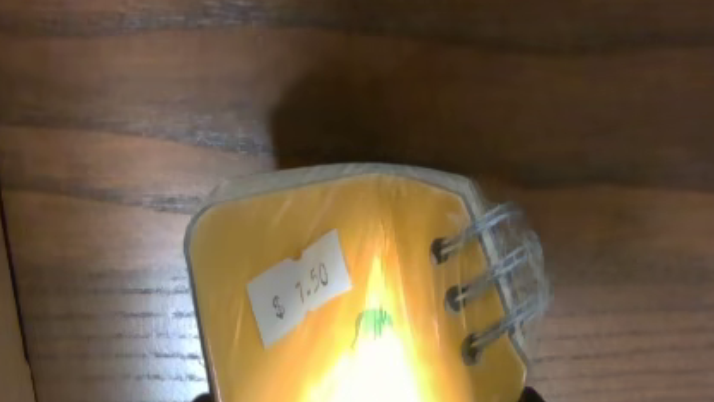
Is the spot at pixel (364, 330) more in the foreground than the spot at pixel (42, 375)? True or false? True
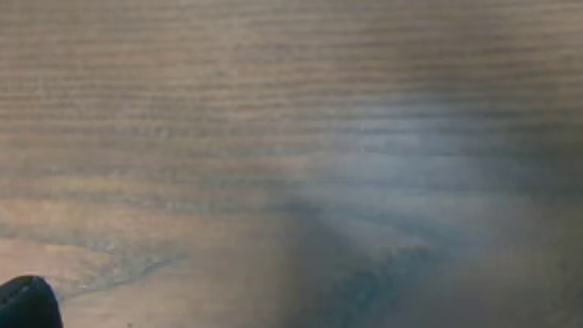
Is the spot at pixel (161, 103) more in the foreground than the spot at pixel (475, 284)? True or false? False
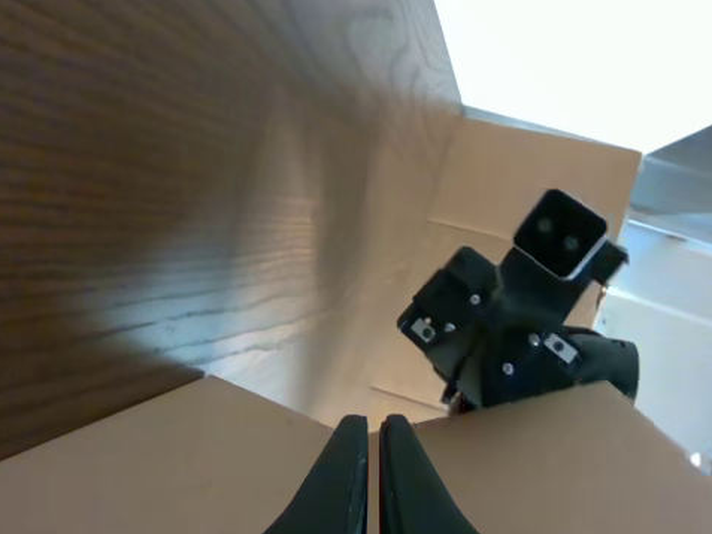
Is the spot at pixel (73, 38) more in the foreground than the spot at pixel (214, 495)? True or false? True
